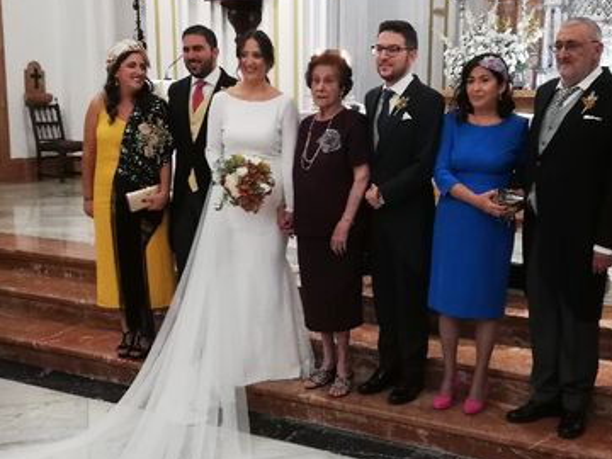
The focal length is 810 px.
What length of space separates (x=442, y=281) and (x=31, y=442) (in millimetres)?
1905

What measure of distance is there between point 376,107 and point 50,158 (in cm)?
795

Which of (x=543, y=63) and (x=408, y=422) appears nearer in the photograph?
(x=408, y=422)

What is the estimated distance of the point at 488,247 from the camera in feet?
10.1

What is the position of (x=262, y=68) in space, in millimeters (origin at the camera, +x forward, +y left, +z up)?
(3393, 177, 667)

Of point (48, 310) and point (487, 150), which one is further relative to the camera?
point (48, 310)

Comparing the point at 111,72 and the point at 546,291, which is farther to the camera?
the point at 111,72

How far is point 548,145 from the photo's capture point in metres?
2.89

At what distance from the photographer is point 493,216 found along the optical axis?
3023mm

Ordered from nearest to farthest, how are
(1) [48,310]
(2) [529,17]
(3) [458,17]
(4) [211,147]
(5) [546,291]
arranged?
(5) [546,291] → (4) [211,147] → (1) [48,310] → (2) [529,17] → (3) [458,17]

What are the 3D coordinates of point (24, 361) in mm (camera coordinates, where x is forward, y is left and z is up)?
(4628, 1579, -743)

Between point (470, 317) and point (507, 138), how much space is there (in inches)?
27.8

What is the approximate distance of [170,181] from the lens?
3926 mm

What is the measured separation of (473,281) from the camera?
3097mm

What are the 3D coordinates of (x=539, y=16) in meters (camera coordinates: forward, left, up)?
(8.66, -2.53, 2.30)

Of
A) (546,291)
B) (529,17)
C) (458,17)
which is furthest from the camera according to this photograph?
(458,17)

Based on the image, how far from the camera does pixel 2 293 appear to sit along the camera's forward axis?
522cm

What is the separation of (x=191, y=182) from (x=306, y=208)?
722 mm

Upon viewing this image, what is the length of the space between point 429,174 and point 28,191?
6.95m

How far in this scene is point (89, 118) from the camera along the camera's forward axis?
12.7 feet

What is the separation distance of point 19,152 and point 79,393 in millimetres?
6883

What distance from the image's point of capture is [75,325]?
4850 millimetres

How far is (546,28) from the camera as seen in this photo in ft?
28.1
